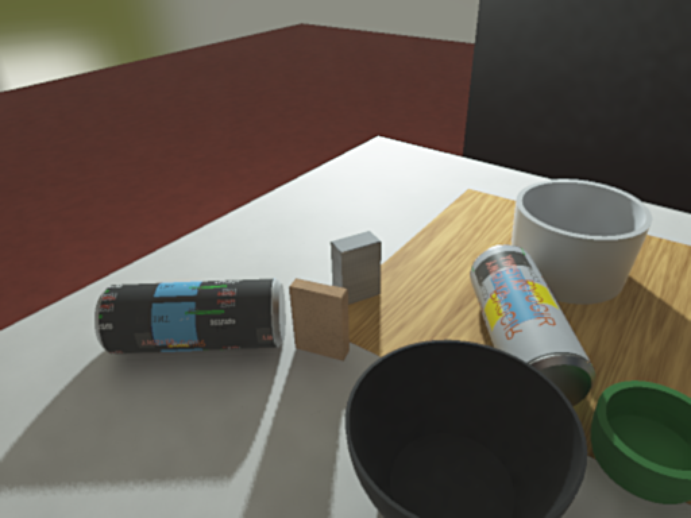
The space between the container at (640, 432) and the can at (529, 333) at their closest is 0.007 m.
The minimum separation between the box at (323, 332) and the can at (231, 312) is 0.008 m.
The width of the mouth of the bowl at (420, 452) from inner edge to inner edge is 0.117 m.
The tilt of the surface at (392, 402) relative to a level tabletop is 66°.
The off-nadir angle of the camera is 56°.
